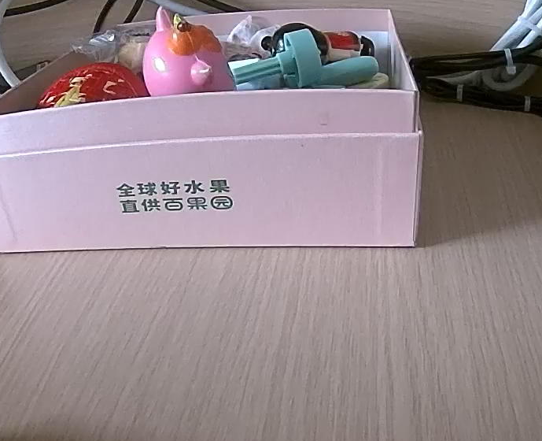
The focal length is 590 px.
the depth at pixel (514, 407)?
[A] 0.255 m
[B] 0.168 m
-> [B] 0.168 m
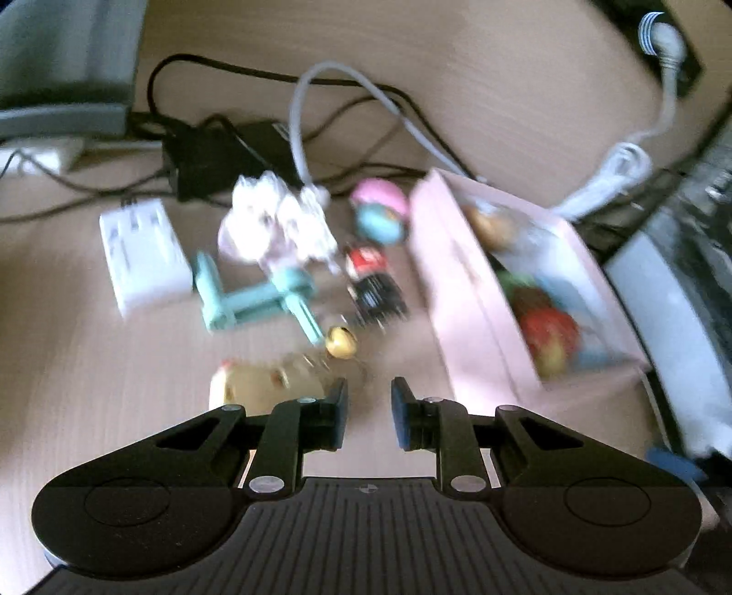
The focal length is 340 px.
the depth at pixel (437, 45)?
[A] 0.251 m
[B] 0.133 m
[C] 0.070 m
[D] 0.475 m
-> [A] 0.251 m
